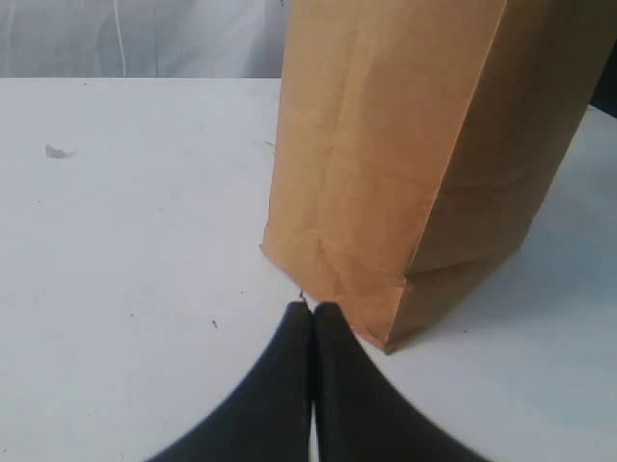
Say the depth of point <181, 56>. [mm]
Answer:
Looks like 728 millimetres.
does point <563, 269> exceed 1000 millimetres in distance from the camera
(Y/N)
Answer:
N
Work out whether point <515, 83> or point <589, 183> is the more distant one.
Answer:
The farther one is point <589, 183>.
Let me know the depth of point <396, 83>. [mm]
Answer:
Its depth is about 238 millimetres.
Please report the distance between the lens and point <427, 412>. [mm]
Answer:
About 285 millimetres from the camera.
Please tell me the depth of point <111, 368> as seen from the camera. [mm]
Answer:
Looks like 280 millimetres.
